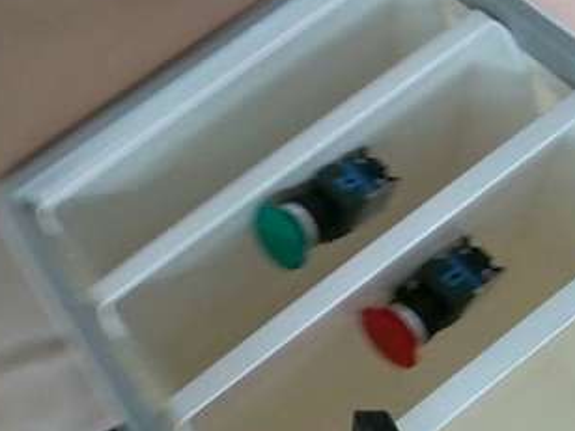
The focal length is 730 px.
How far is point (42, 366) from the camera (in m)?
0.581
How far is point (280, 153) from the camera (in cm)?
34.5
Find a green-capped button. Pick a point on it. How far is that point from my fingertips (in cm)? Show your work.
Where the fingertips would meet: at (143, 430), depth ≈ 16.4 cm
Green-capped button: at (316, 215), depth ≈ 34.3 cm
Ahead = object depth - fingertip depth = 34.3 - 16.4 = 17.9 cm
Right of the fingertips ≈ 7.1 cm
Down from the fingertips ≈ -3.5 cm
Total distance = √(ahead² + right² + down²) = √(17.9² + 7.1² + (-3.5)²) = 19.6 cm
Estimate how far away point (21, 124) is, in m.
0.361
